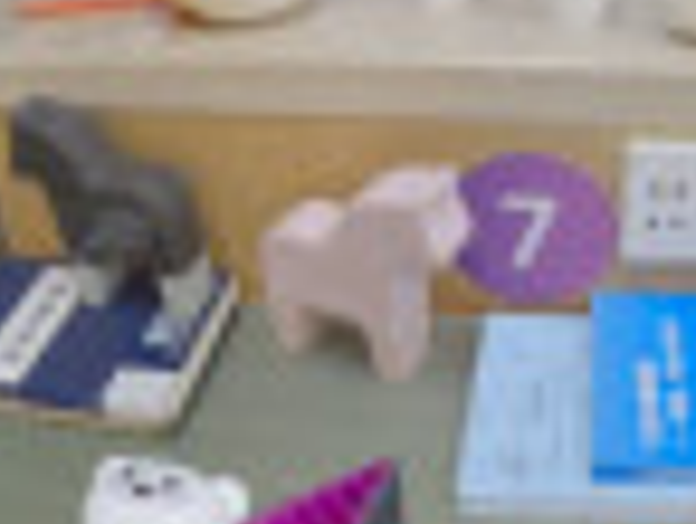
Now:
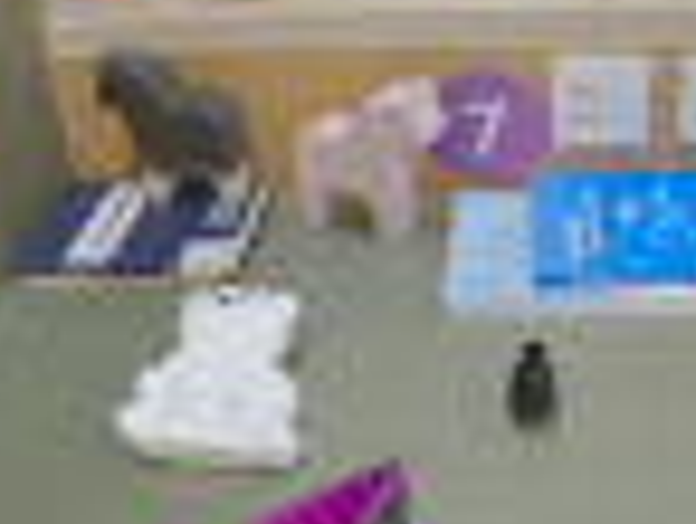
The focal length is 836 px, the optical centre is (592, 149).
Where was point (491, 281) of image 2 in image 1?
[528, 462]
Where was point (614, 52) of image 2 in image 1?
out of view
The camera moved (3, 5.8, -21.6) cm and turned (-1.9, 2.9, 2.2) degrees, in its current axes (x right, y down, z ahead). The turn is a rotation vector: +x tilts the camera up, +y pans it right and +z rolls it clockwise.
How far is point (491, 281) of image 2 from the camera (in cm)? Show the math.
In image 1: (528, 462)
Lens distortion: too large to triangulate
Depth ≈ 67.3 cm
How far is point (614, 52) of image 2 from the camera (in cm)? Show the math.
In image 1: out of view, so can't triangulate
Depth ≈ 75.8 cm
